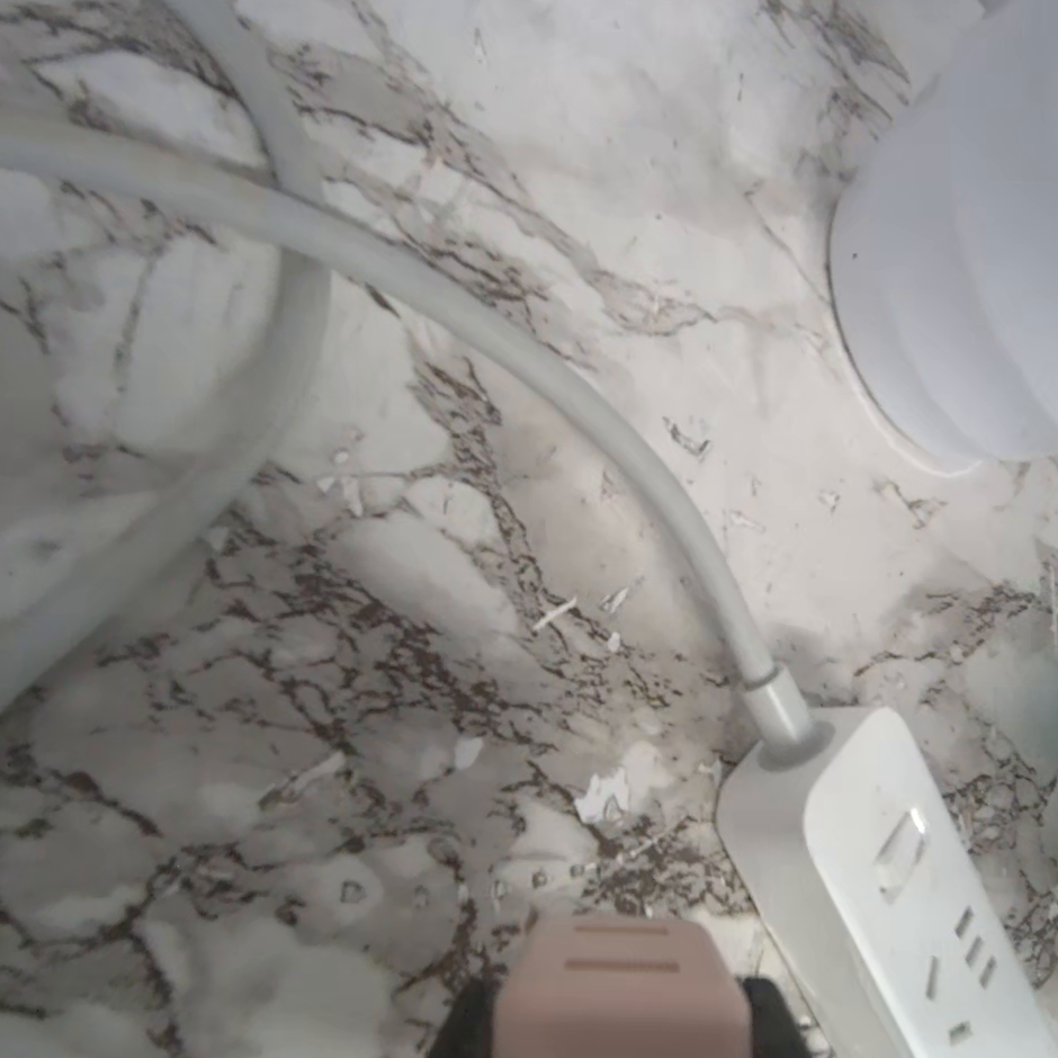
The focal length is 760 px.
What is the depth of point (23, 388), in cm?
10.8
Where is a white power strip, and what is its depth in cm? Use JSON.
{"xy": [841, 833], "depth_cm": 15.0}
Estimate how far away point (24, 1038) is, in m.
0.098
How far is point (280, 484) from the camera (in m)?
0.127
